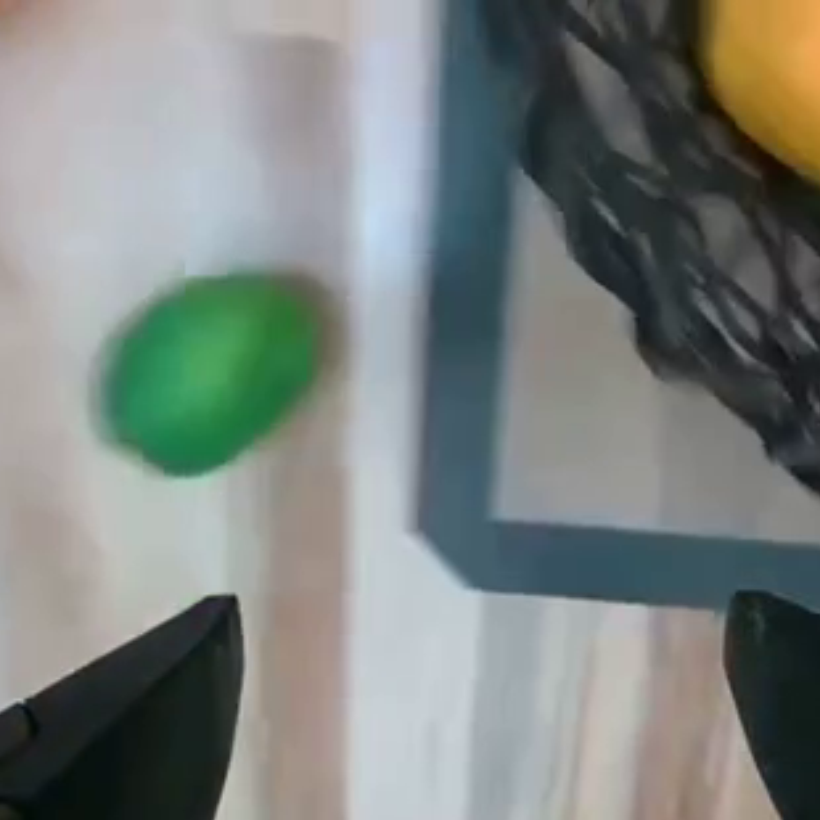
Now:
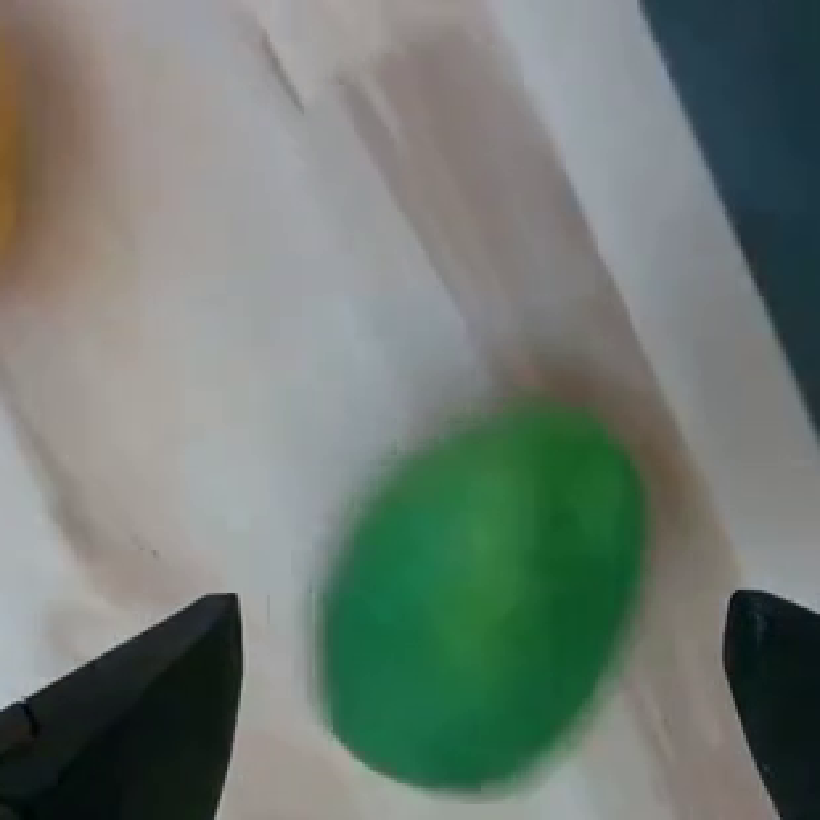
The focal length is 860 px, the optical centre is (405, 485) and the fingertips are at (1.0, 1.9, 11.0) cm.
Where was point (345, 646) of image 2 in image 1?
[126, 367]
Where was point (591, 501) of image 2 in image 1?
[287, 349]
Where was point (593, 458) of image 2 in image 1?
[298, 326]
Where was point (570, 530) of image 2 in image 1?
[269, 361]
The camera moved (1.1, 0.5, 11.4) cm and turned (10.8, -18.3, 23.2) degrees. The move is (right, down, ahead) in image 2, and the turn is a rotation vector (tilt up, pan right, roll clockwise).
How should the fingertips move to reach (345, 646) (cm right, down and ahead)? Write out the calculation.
Match in image 1: (126, 367)
Lens distortion: small
With the camera's turn undone = (126, 367) rotated by (-10.8, 18.3, -23.2) degrees = (413, 588)
Shift in x = 413 - 345 = 68 px
Pixels from centre = 413 - 405 = 8 px
Depth = (focal length * move right - pixels from centre * move ahead) / shift = (860 * 1.1 - 8 * 11.4) / 68 = (946 - 91.2) / 68 = 854.8 / 68 = 12.6 cm
Right of the camera = (x - centre x) * depth / focal length = (345 - 405) * 12.6 / 860 = -0.9 cm
Down from the camera = (y - centre y) * depth / focal length = (646 - 485) * 12.6 / 860 = 2.4 cm
From the fingertips = (right, down, depth) - fingertips = (-0.9, 2.4, 12.6) - (1.0, 1.9, 11.0) = (-1.9, 0.5, 1.6) cm
Between the fingers? maybe
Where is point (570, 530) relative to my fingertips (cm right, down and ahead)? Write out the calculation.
Match in image 1: (269, 361)
Lens distortion: small, but there's too little parallax to triangulate reliably
Estimated depth ~ 12.2 cm
Right of the camera = (x - centre x) * depth / focal length = (570 - 405) * 12.2 / 860 = 2.3 cm
Down from the camera = (y - centre y) * depth / focal length = (530 - 485) * 12.2 / 860 = 0.6 cm
From the fingertips = (right, down, depth) - fingertips = (2.3, 0.6, 12.2) - (1.0, 1.9, 11.0) = (1.3, -1.3, 1.2) cm
Between the fingers? no
